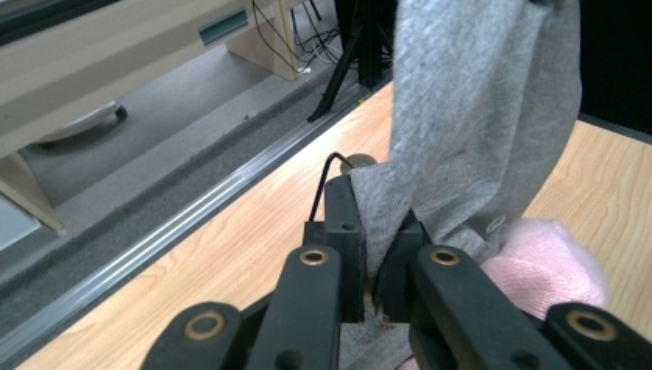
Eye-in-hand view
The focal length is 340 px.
In terms of distance to the camera, between the spot at pixel (124,344) and the spot at pixel (627,106) the larger belongs to the spot at pixel (627,106).
The real-world distance between the spot at pixel (250,105) and the spot at pixel (189,81) is approximately 433 mm.
Between the spot at pixel (14,39) and the spot at pixel (627,106), the distance is 1655 mm.
The z-distance from the camera to the spot at pixel (250,105) is 1551 mm.
From the viewpoint of this photo, the spot at pixel (602,119) is 1176 mm away.
In camera coordinates, the spot at pixel (14,39) has a depth of 645 mm.
A straight line from the spot at pixel (124,344) to the spot at pixel (602,119) would be 1492 mm long.
